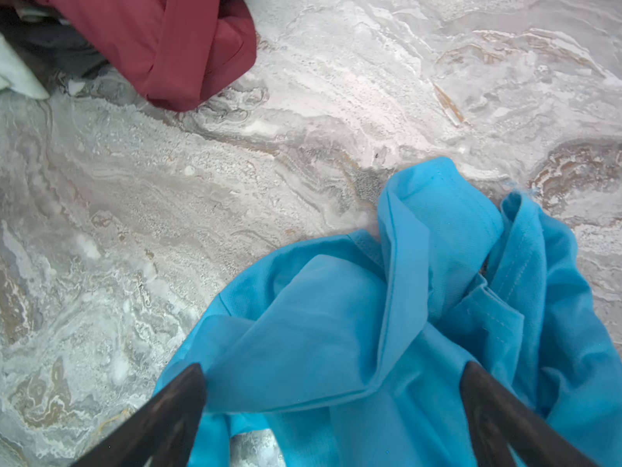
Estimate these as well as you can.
Q1. How far off is the spot at (x=441, y=339) from the spot at (x=34, y=106)?
(1) 18 in
(2) 5 in
(3) 32 in
(4) 10 in
A1. 1

Q2. what depth is the spot at (x=89, y=405) at
(1) 4 in
(2) 2 in
(3) 9 in
A2. 3

Q3. Compared with the spot at (x=278, y=83), is the spot at (x=507, y=125) closer to the camera?
(1) No
(2) Yes
A3. 2

Q4. From the camera, how far is the spot at (x=60, y=32)?
(1) 50 in
(2) 11 in
(3) 23 in
A4. 2

Q5. I want to know how far the spot at (x=89, y=405) is from the spot at (x=278, y=83).
(1) 6 in
(2) 13 in
A5. 2

Q6. Quick one: depth of the spot at (x=34, y=106)?
(1) 20 in
(2) 12 in
A6. 2

